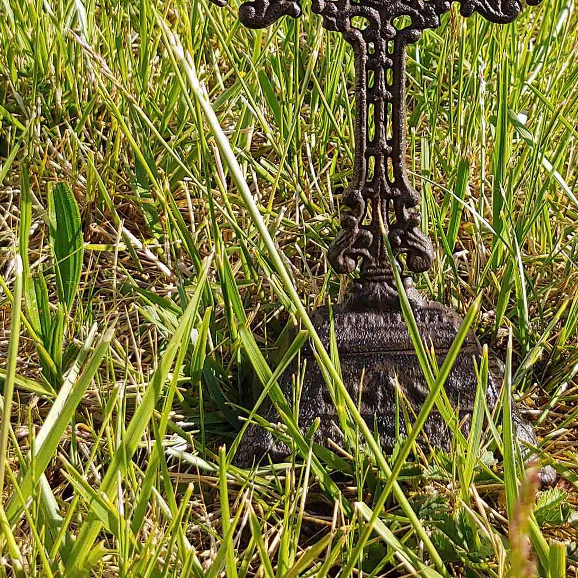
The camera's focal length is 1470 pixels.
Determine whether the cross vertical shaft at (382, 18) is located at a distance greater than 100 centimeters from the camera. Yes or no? No
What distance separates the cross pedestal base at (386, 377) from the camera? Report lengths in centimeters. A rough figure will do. 64 centimeters
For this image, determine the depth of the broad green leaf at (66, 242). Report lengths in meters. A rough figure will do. 0.63 meters
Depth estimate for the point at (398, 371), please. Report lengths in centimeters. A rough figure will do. 64 centimeters
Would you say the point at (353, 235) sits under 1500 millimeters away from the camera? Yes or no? Yes
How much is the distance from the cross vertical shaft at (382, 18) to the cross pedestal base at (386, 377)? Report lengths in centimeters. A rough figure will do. 15 centimeters
